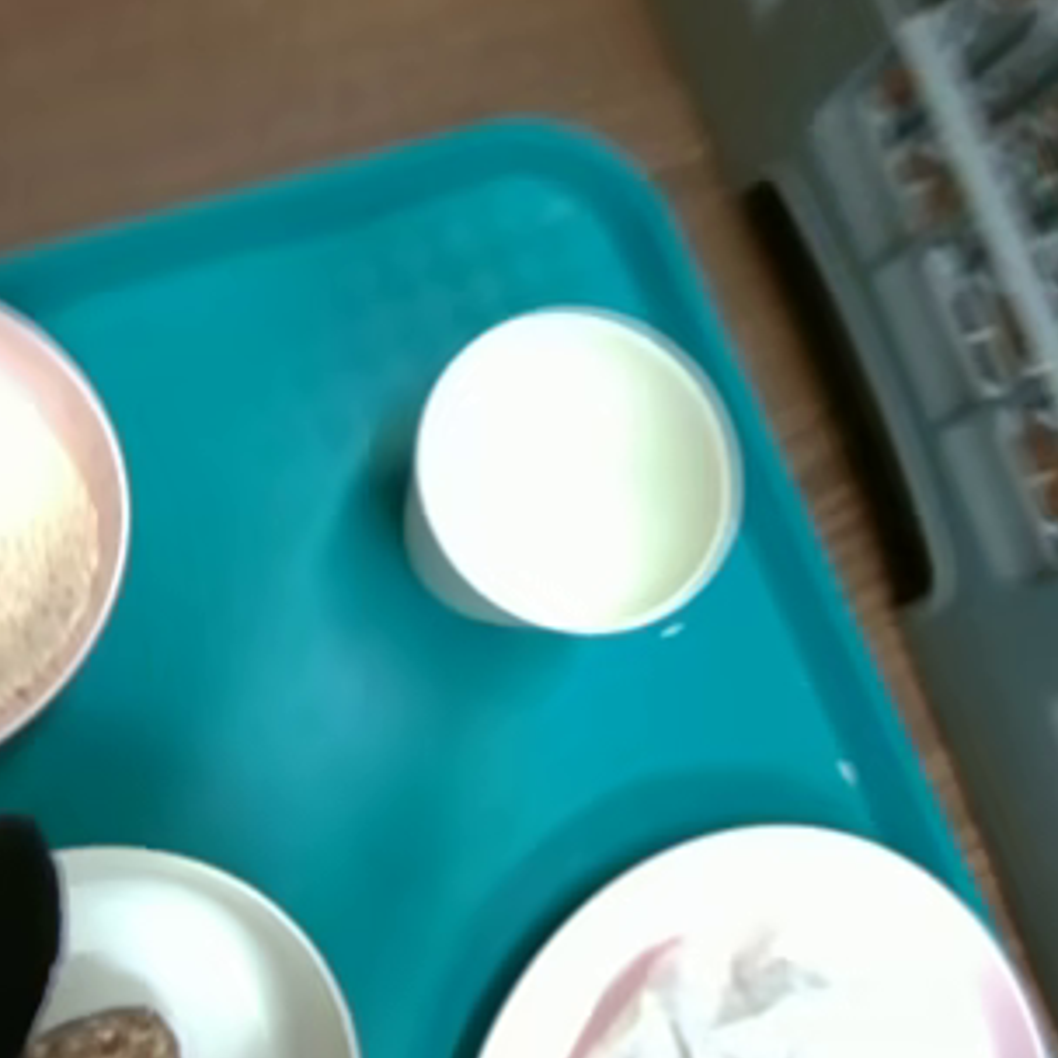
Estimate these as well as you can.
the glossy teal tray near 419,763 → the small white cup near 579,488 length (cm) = 10
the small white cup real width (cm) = 8
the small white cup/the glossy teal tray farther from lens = glossy teal tray
